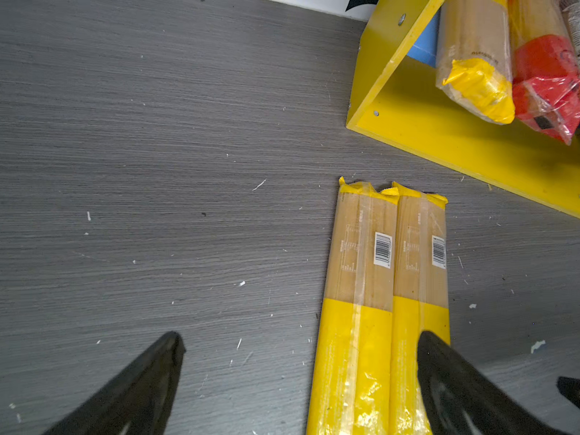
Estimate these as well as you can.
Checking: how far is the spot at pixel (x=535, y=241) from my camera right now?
39.7 centimetres
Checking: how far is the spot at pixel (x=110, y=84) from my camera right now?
31.1 centimetres
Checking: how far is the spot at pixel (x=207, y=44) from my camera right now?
36.0 centimetres
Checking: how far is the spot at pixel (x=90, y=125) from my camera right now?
29.2 centimetres
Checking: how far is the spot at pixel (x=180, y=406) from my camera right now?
24.1 centimetres
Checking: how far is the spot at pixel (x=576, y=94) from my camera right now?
21.1 centimetres
